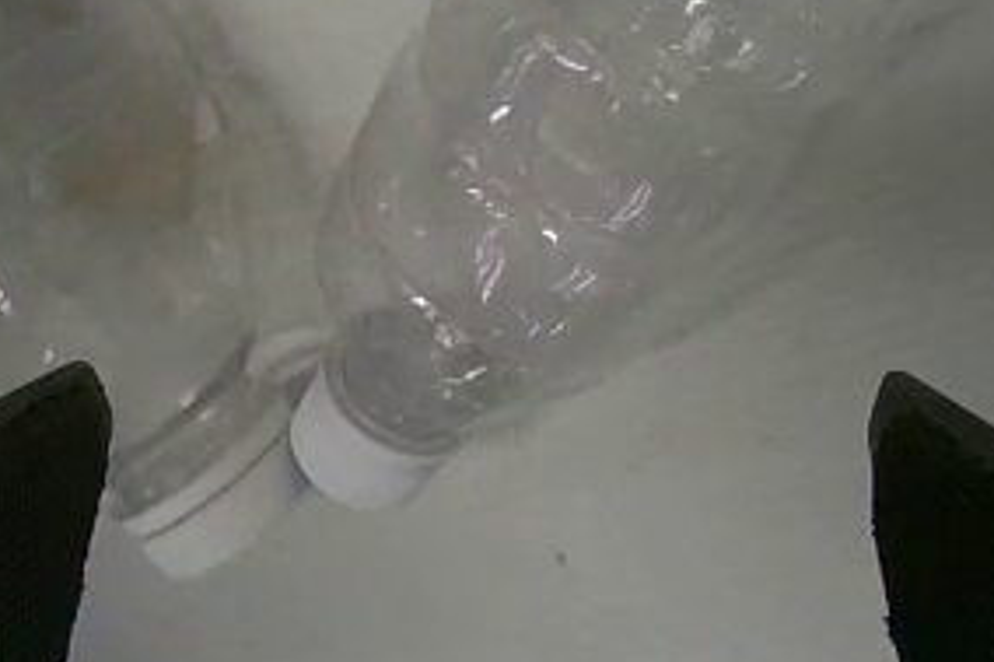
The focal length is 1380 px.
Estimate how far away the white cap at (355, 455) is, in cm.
26.3
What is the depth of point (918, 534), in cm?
12.9
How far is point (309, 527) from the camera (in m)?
0.335
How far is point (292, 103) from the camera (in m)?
0.283
